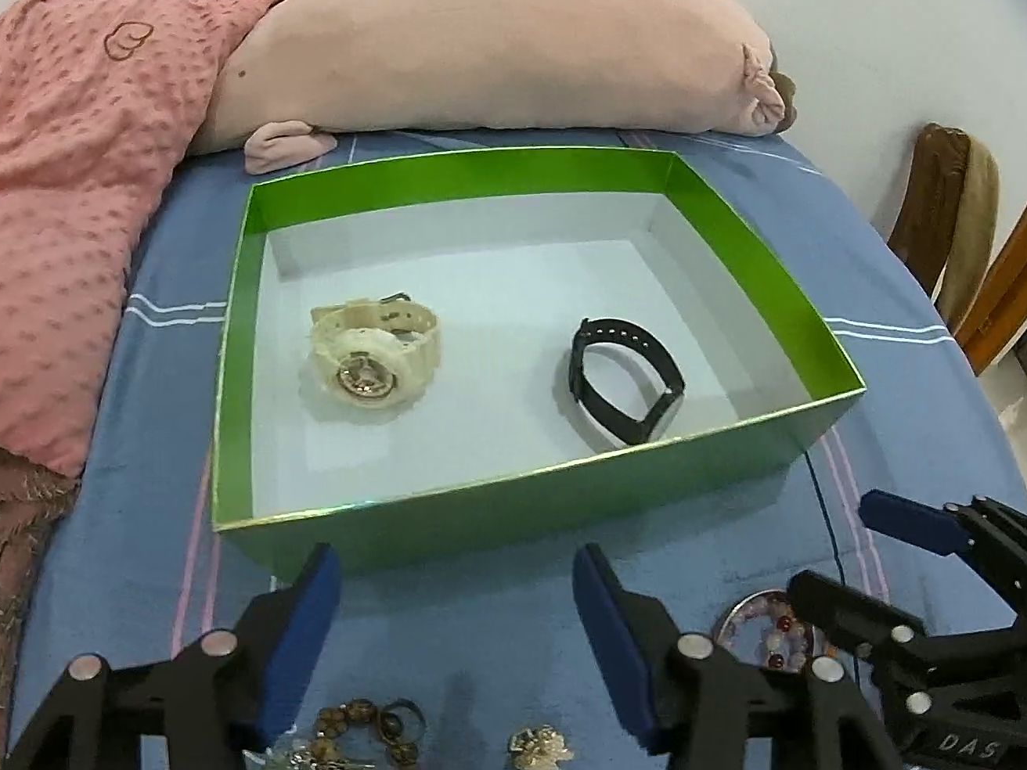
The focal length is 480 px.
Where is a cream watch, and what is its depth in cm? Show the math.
Pixel: (376, 353)
Opposite edges: (314, 361), (439, 344)
Span in pixels = sqrt((439 - 314)^2 + (361 - 344)^2) = 126 px
Physical span: about 6.0 cm
Depth = focal length * physical span / span in pixels = 480 * 6.0 / 126 = 22.9 cm
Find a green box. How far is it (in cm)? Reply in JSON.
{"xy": [559, 197], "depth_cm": 28.1}
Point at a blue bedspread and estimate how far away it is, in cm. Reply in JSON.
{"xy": [481, 639], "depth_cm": 18.4}
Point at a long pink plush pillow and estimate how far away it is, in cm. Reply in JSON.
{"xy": [502, 31], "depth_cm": 31.3}
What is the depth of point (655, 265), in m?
0.30
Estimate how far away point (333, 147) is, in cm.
39.3
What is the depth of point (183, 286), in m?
0.29
